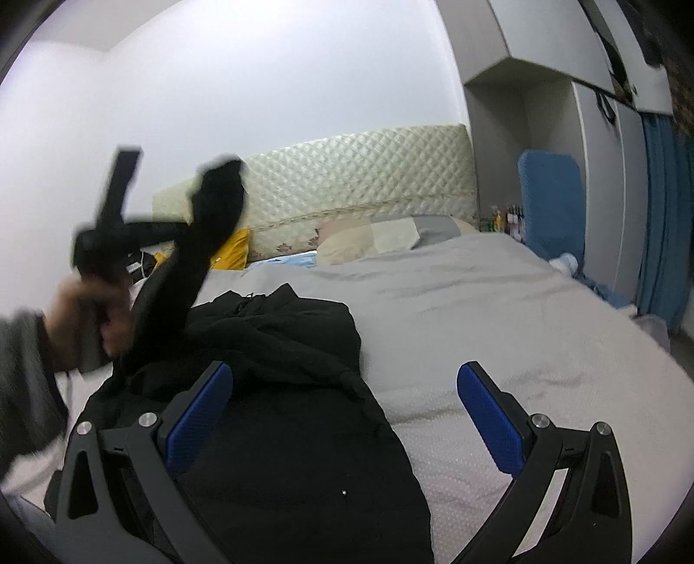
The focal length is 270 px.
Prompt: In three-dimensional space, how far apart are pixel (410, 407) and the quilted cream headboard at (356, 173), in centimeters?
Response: About 103.6 cm apart.

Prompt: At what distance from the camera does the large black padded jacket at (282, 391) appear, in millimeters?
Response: I'd say 343 mm.

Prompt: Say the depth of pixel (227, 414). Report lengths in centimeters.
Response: Close to 30.3 cm.

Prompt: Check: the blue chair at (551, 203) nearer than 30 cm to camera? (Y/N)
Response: N

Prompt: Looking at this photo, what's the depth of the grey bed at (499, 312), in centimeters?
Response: I'd estimate 48.0 cm.

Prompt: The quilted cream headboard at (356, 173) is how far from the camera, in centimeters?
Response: Roughly 111.8 cm.

